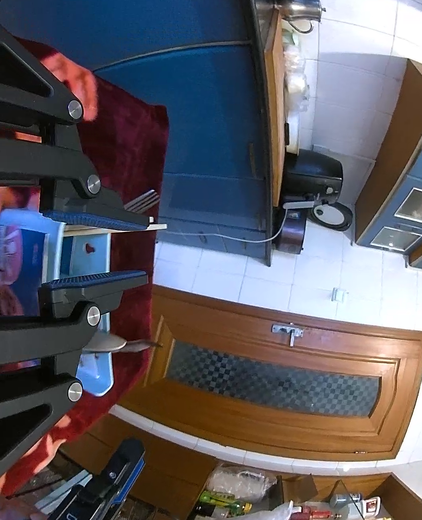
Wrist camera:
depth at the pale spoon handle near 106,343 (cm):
21
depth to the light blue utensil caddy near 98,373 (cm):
24
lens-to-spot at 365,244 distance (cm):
133
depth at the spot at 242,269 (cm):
150
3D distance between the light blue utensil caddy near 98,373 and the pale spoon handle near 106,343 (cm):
7
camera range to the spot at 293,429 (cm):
112
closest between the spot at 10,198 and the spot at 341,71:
spot at 10,198
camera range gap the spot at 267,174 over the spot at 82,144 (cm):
46
